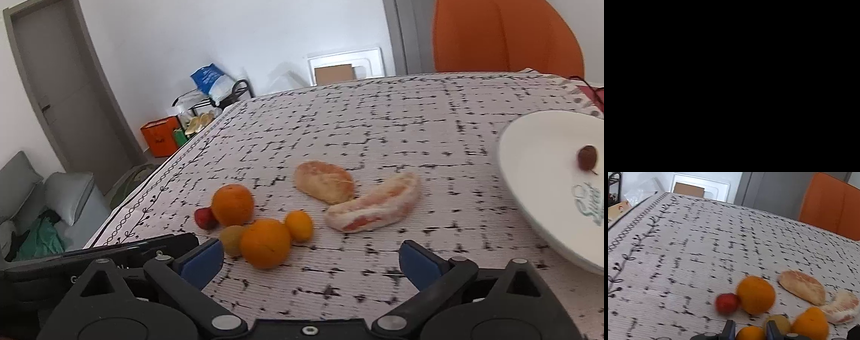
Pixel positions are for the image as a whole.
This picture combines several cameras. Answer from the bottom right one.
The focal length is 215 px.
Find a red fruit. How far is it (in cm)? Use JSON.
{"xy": [727, 303], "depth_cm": 20.1}
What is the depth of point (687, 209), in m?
0.404
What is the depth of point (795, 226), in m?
0.511
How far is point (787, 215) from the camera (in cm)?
177.6
